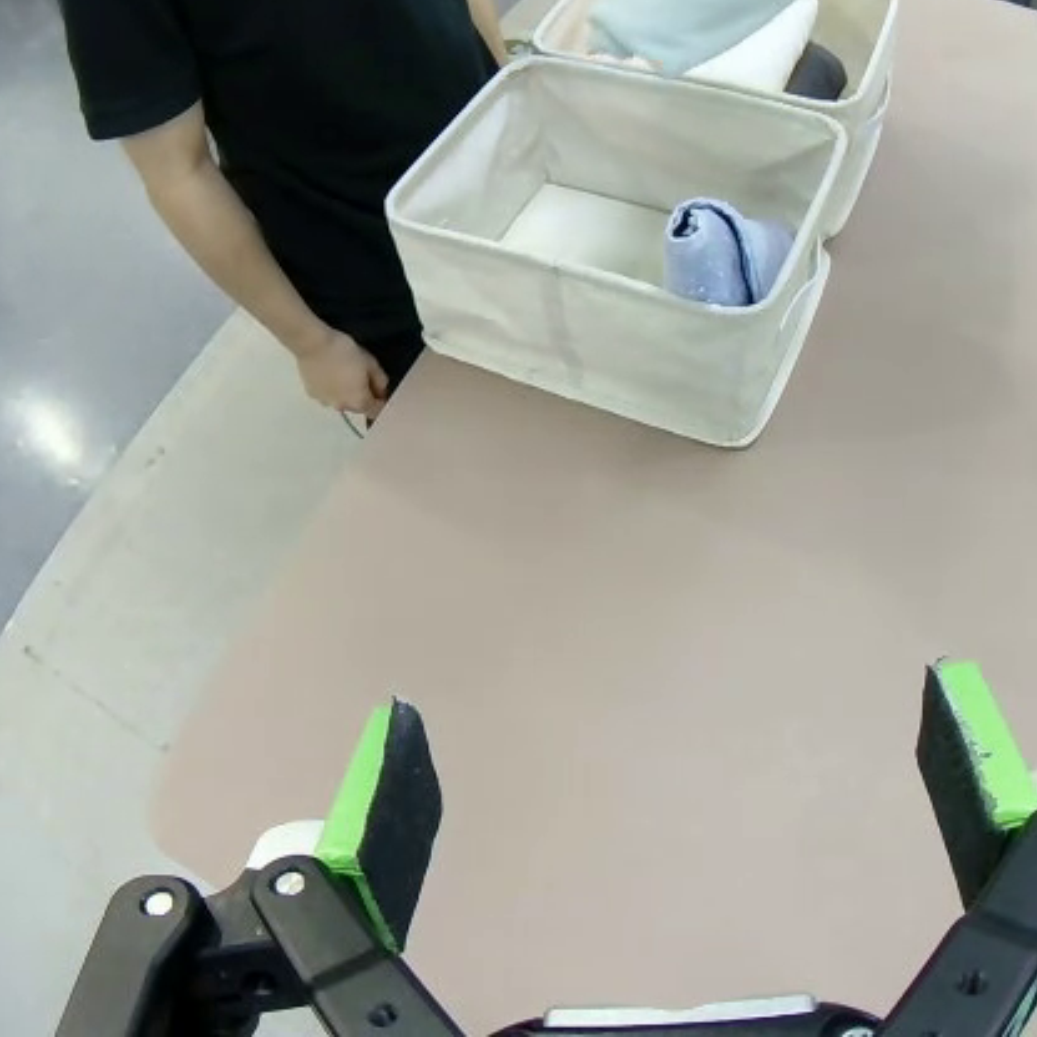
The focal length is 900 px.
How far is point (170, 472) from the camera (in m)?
1.741
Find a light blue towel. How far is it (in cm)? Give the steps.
Pixel: (724, 258)
Endpoints: (708, 302), (738, 212)
Apparent size = √((738 − 708)² + (302 − 212)²) = 95 px
True size ≈ 5.7 cm
Distance = focal length × true size ÷ apparent size = 900 × 5.7 ÷ 95 = 54.0 cm
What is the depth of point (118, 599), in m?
1.589
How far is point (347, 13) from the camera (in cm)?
68.6
